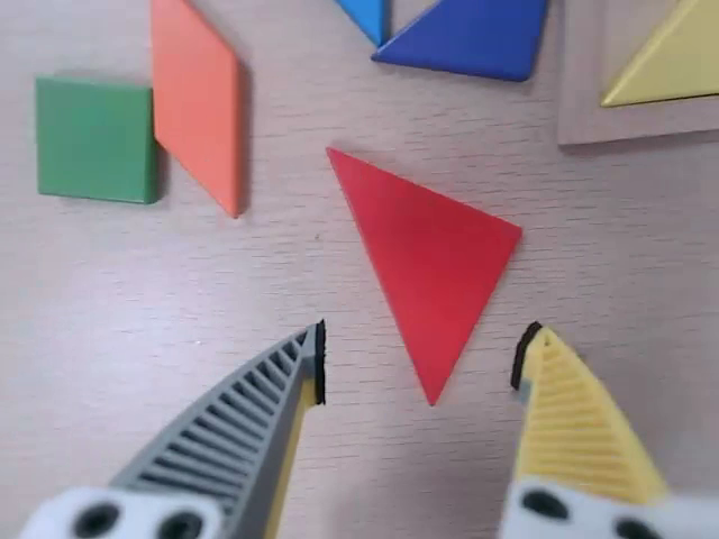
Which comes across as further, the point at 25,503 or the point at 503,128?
the point at 25,503

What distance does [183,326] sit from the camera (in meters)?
0.180

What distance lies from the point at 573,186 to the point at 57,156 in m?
0.163

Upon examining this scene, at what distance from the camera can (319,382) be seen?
0.114 m

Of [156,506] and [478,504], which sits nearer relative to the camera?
[156,506]

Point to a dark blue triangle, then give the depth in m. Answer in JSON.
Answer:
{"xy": [473, 34], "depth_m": 0.148}

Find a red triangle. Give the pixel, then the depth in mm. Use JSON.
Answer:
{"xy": [434, 252], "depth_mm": 168}

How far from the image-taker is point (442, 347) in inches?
6.98

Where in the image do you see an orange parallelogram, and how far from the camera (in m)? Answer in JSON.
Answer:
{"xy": [197, 101], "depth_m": 0.156}

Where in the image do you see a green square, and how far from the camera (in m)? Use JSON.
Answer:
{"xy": [96, 138], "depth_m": 0.157}

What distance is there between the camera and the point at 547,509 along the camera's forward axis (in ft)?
0.241

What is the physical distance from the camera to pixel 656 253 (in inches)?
6.80

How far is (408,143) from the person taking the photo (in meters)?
0.163

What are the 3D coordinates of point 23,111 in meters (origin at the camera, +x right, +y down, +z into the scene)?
(-0.103, -0.048, 0.163)

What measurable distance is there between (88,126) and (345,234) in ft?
0.281

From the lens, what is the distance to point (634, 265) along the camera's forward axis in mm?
174

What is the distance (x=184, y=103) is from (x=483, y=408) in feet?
0.477

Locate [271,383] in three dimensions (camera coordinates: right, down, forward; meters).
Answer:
(-0.016, 0.025, 0.106)

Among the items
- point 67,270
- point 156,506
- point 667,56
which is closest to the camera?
point 156,506

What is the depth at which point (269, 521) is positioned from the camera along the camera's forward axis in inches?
3.29

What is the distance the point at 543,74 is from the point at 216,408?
134 millimetres
